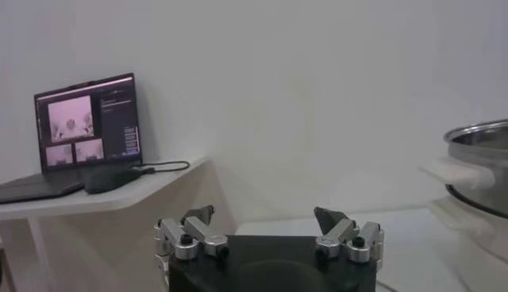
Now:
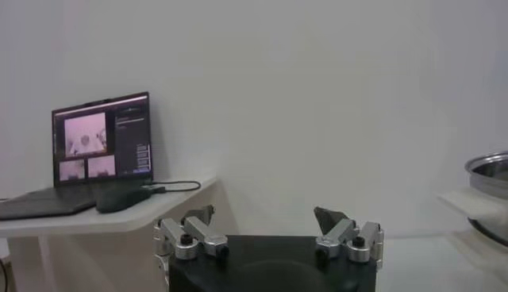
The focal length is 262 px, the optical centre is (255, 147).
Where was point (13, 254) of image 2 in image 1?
[5, 240]
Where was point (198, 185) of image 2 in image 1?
[187, 164]
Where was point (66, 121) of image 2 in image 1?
[50, 106]
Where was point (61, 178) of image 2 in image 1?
[49, 164]
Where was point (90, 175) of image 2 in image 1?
[78, 160]
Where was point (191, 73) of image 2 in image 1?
[177, 52]
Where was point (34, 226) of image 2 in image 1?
[22, 209]
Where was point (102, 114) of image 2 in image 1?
[87, 97]
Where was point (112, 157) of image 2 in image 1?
[99, 141]
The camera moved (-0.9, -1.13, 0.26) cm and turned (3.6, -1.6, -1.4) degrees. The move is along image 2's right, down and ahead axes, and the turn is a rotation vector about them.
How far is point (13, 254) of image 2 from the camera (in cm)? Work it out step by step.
Same point in image 1: (5, 240)
Lens distortion: small
Corrected for the turn = (5, 240) rotated by (-3.6, 1.6, 1.4) degrees = (11, 250)
Parallax in y = 250 - 254 = -4 px, too small to triangulate
Estimated depth ≈ 81.8 cm
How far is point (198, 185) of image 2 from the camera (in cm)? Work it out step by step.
Same point in image 1: (187, 164)
Lens distortion: small
Corrected for the turn = (187, 164) rotated by (-3.6, 1.6, 1.4) degrees = (194, 179)
Parallax in y = 179 - 185 = -6 px, too small to triangulate
Estimated depth ≈ 56.3 cm
